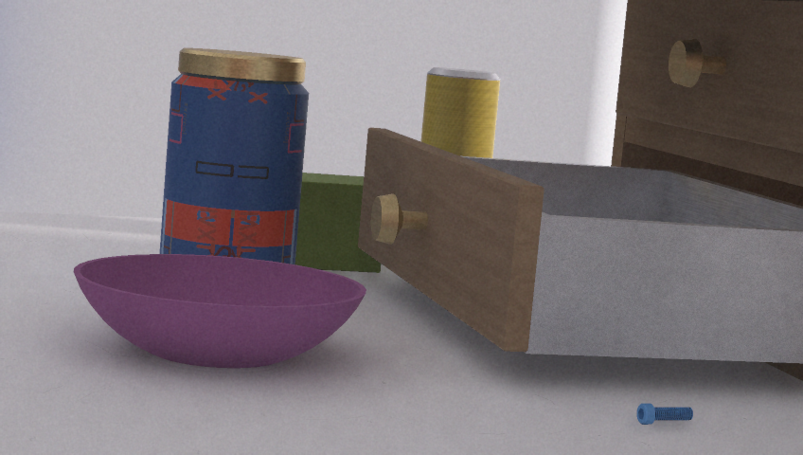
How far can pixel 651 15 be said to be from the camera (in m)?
1.035

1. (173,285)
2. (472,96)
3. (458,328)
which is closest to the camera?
(173,285)

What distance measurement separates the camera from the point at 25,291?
90.3 centimetres

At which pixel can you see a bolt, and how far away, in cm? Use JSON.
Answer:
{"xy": [662, 413], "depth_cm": 72.3}

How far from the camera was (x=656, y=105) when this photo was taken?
1019 millimetres

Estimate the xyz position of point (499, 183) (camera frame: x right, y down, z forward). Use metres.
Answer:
(0.047, -0.021, 0.780)

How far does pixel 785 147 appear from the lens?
33.69 inches

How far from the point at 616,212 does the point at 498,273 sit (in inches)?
12.80

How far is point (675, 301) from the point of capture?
78.2cm

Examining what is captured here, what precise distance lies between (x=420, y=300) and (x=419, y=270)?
0.262ft

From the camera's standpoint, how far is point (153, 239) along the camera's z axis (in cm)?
113.7

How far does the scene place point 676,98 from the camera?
39.01 inches

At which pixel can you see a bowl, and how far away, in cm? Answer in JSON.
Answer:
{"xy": [213, 323], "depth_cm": 72.2}

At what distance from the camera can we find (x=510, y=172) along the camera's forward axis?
1.061 meters

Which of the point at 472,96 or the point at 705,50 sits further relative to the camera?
the point at 472,96

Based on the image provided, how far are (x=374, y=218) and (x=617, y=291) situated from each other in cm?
17.5

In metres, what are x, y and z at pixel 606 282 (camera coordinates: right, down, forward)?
(0.097, 0.026, 0.772)

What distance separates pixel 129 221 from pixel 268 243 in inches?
11.95

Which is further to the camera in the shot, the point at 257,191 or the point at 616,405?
the point at 257,191
